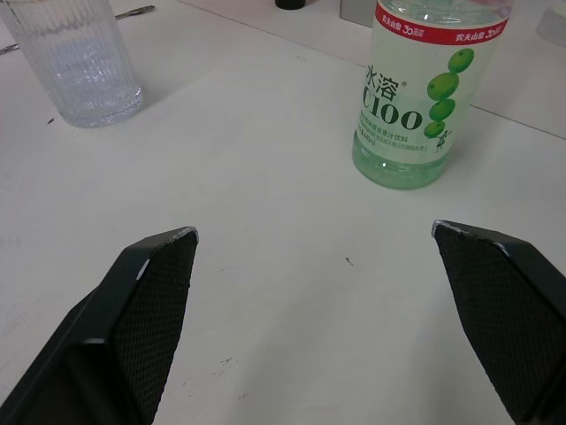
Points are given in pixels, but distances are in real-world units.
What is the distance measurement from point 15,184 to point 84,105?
7.7 centimetres

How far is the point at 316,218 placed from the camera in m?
0.209

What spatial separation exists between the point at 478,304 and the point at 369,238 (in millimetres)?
119

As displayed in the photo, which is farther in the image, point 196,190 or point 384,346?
point 196,190

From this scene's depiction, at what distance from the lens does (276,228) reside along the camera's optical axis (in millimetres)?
204

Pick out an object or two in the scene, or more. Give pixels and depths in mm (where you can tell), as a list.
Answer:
- glass (80, 62)
- juice bottle (420, 106): 181 mm

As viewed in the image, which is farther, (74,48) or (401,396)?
(74,48)

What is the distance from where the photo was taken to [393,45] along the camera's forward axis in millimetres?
168

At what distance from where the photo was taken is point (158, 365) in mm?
72

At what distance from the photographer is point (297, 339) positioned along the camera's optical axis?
0.528 ft

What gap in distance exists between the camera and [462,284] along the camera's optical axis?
0.289ft

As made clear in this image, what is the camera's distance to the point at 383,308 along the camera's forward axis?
0.548 ft

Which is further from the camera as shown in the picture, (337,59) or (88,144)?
(337,59)

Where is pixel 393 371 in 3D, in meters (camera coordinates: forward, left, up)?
(0.143, -0.045, -0.068)

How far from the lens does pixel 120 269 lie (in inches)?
2.64

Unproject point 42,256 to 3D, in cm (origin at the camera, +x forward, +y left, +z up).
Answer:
(19.4, 13.7, -2.8)

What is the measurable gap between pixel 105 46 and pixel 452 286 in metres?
0.270

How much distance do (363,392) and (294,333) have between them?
0.127 ft
